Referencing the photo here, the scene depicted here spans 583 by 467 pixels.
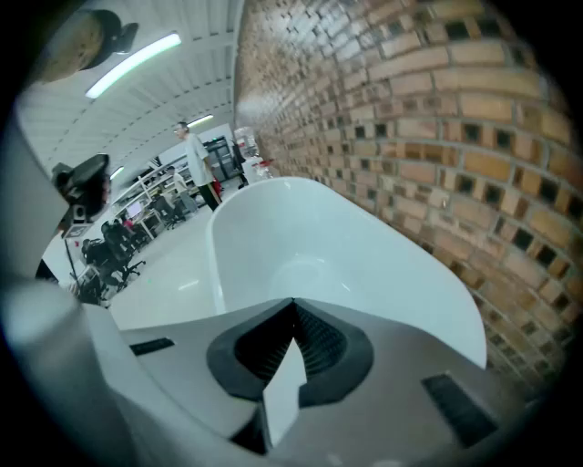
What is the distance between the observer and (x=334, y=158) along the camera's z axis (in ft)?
1.99

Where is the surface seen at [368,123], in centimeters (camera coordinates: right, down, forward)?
(25.2, -35.8, 35.1)

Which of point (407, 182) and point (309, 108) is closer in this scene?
point (407, 182)

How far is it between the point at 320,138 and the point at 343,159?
0.20m

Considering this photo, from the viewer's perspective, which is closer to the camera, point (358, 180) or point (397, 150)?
point (397, 150)

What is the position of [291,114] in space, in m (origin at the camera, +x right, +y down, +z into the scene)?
(-0.002, -0.771, 0.744)

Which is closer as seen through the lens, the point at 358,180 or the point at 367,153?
the point at 367,153

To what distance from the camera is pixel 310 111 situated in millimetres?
579

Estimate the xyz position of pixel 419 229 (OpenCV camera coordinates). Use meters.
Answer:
(0.404, -0.008, 0.345)

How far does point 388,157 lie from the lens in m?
0.35

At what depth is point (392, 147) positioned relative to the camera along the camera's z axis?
32.4 centimetres

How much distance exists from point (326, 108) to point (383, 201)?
1.520ft

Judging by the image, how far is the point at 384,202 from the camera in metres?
0.45

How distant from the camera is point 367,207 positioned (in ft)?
1.79

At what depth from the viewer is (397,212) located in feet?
1.35

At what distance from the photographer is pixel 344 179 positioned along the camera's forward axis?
61.1cm

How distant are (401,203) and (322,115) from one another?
521 millimetres

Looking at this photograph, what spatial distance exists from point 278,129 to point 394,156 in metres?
1.08

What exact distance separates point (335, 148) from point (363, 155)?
0.564 feet

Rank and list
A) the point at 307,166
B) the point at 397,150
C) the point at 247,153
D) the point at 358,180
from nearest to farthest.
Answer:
the point at 397,150 < the point at 358,180 < the point at 307,166 < the point at 247,153

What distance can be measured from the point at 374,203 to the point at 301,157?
0.66 metres

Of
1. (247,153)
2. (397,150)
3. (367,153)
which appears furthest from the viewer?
(247,153)

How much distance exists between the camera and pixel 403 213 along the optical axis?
1.277 ft
